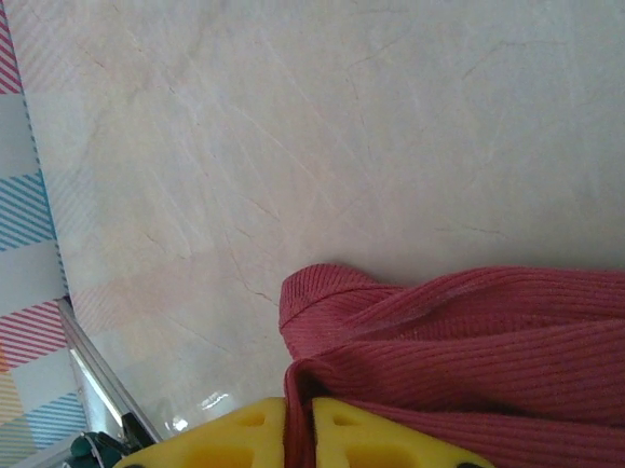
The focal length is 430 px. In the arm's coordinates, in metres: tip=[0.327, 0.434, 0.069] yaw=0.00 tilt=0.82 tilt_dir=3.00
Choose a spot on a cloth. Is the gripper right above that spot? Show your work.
Cloth: pixel (510, 363)
Going straight down, the gripper lands at: (428, 333)
Error right in the picture ~ 0.032 m
Error up in the picture ~ 0.018 m (measured in the arm's xy plane; from this camera angle, the point appears below the landing spot)
Picture right, in the arm's axes = (cos(yaw), sin(yaw)) = (cos(0.00), sin(0.00)) = (1.000, 0.000)
Picture up, in the arm's axes = (-sin(yaw), cos(yaw)) = (0.000, 1.000)
Move = error right * picture right + error up * picture up = 0.032 * (1.000, 0.000) + 0.018 * (0.000, 1.000) = (0.032, 0.018) m
Target = tip + move = (0.327, 0.434) + (0.032, 0.018) = (0.359, 0.452) m
Length of the move = sqrt(0.032**2 + 0.018**2) = 0.037 m
Lined up (within 0.02 m)? 0.037 >= 0.02, so no
